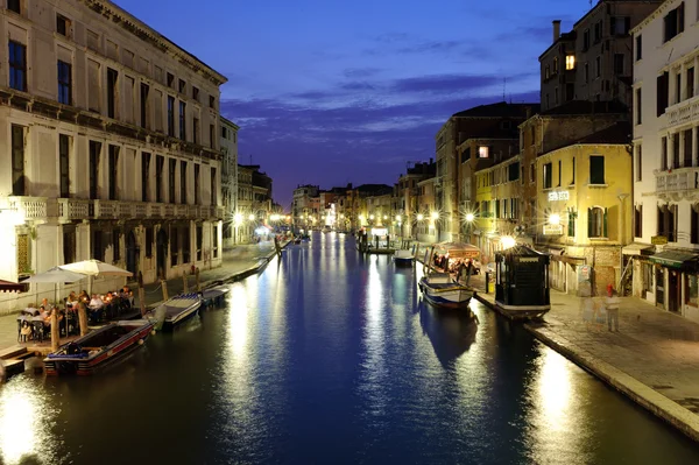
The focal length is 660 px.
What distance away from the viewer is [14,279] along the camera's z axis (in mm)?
26172

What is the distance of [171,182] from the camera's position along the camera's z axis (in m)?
44.4

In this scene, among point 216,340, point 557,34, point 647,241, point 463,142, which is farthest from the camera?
point 463,142

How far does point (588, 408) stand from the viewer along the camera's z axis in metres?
16.1

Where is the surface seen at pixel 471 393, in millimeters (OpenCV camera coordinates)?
(3305, 4365, 17797)

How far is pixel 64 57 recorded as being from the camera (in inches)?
1180

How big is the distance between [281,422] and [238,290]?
2544 cm

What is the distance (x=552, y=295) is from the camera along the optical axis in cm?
3425

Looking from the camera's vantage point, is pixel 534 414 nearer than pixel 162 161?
Yes

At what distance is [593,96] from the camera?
5278cm

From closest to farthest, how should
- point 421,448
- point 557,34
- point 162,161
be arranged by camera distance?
point 421,448, point 162,161, point 557,34

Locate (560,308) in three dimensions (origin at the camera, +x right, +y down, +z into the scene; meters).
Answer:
(9.64, 3.45, 29.89)

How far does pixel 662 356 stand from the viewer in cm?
1944

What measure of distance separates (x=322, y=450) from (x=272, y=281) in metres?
33.4

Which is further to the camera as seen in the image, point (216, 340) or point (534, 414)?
point (216, 340)

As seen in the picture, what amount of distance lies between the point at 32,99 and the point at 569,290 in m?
27.1

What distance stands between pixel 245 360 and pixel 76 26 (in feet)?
63.6

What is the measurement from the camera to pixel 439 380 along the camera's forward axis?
62.7ft

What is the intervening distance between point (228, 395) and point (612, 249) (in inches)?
907

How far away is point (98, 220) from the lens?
32.6 meters

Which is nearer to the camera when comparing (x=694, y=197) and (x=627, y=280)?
(x=694, y=197)

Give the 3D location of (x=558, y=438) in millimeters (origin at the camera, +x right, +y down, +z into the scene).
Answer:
(4531, 4468, 14203)

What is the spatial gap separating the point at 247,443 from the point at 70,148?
2189cm
